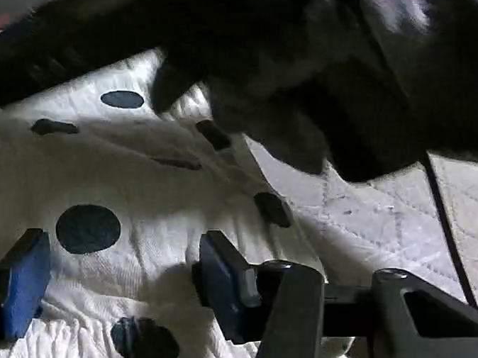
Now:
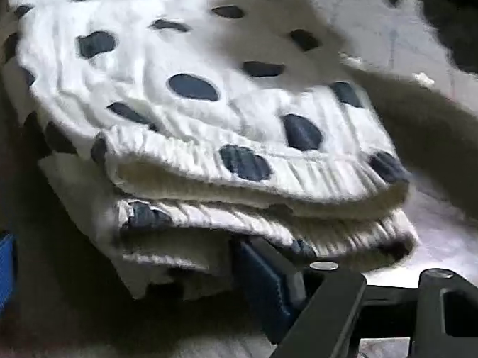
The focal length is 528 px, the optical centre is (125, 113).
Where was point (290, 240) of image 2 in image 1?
out of view
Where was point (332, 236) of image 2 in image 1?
out of view
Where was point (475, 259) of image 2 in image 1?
out of view
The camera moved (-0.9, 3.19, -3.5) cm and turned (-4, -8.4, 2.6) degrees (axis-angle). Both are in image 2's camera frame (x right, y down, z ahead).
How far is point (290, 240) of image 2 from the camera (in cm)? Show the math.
In image 1: out of view, so can't triangulate
Estimated depth ≈ 15.3 cm
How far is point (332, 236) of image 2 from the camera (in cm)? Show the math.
In image 1: out of view, so can't triangulate
Estimated depth ≈ 16.1 cm
